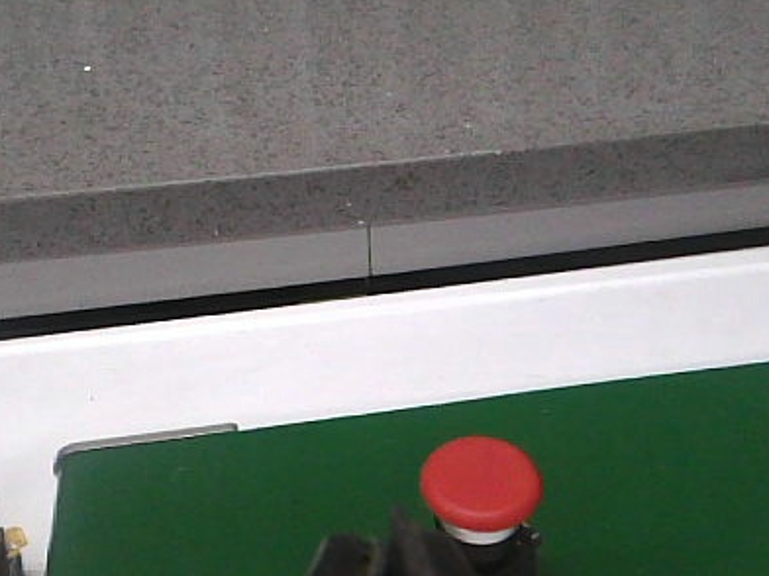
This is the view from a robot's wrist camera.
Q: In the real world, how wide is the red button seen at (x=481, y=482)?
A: 4.0 cm
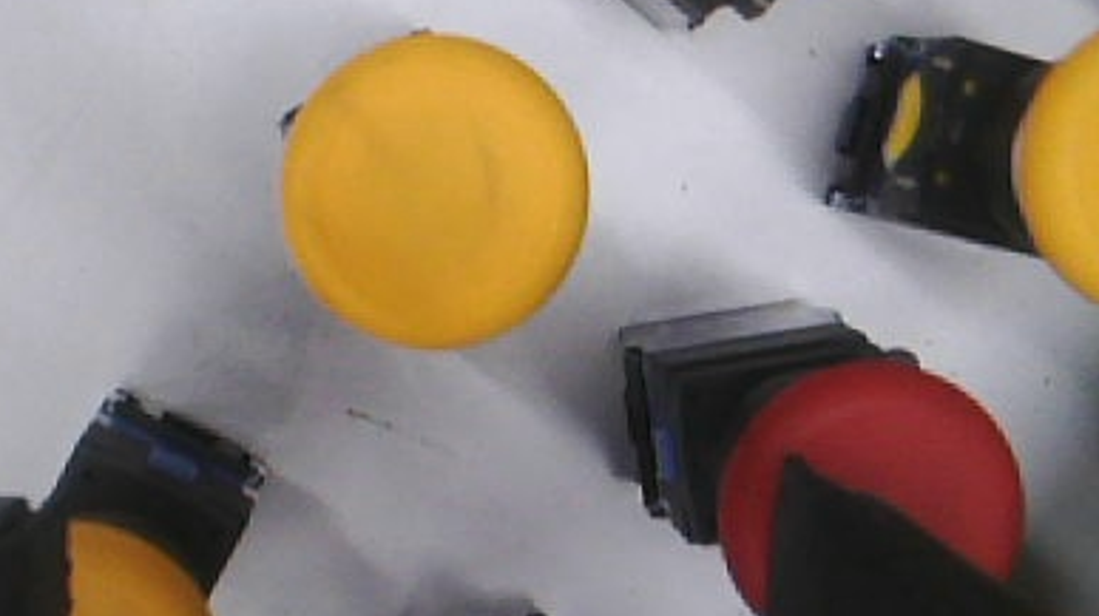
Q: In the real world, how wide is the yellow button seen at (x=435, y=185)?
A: 3.7 cm
